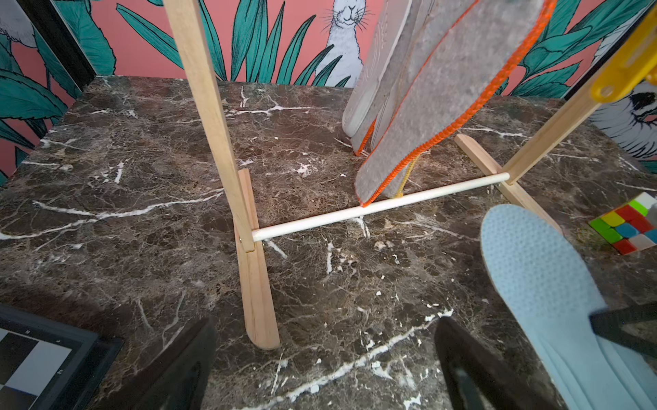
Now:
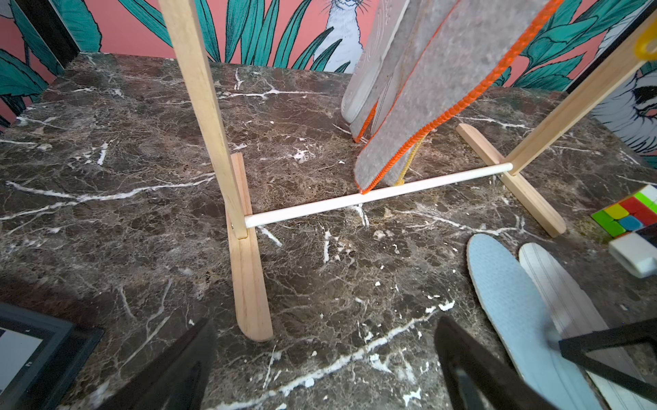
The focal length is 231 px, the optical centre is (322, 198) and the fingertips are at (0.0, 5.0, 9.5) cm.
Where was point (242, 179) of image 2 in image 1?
[249, 194]
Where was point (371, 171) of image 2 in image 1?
[370, 185]
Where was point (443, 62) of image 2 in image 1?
[433, 89]
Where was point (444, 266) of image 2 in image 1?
[443, 275]
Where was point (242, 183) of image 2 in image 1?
[249, 198]
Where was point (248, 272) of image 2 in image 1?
[255, 283]
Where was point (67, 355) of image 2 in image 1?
[92, 364]
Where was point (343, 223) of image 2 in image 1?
[345, 235]
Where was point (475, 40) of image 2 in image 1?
[460, 73]
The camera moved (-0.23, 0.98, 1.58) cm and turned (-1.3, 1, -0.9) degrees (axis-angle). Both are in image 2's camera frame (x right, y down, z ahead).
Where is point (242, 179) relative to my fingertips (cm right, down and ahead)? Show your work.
Match in image 1: (249, 194)
Lens distortion: small
With the camera's turn undone = (249, 194) rotated by (1.3, -1, 0.9) degrees = (245, 188)
Parallax in y = 188 − 179 = 9 px, too small to triangulate
Estimated depth ≈ 30.1 cm
Right of the camera = (x − centre x) × depth / focal length = (242 − 322) × 30.1 / 231 = -10.4 cm
Down from the camera = (y − centre y) × depth / focal length = (179 − 198) × 30.1 / 231 = -2.5 cm
From the fingertips = (right, down, depth) − fingertips = (-10.4, -2.5, 30.1) − (0.0, 5.0, 9.5) = (-10.4, -7.5, 20.6) cm
Would closing now pinch that exact spot? no
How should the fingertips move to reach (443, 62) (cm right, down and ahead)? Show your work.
Match in image 1: (433, 89)
Lens distortion: small
With the camera's turn undone = (433, 89) rotated by (1.3, -1, 0.9) degrees = (431, 85)
Parallax in y = 85 − 62 = 23 px
Pixels from centre = 85 − 198 = -113 px
Depth = (focal length × move down − pixels from centre × move ahead) / parallax = (231 × 0.98 − (-113) × 1.58) / 23 = (226.38 − (-178.54)) / 23 = 404.92 / 23 = 17.6 cm
Right of the camera ≈ 9.3 cm
Down from the camera ≈ -9.8 cm
From the fingertips = (right, down, depth) − fingertips = (9.3, -9.8, 17.6) − (0.0, 5.0, 9.5) = (9.3, -14.8, 8.1) cm
Would closing now pinch that exact spot? no
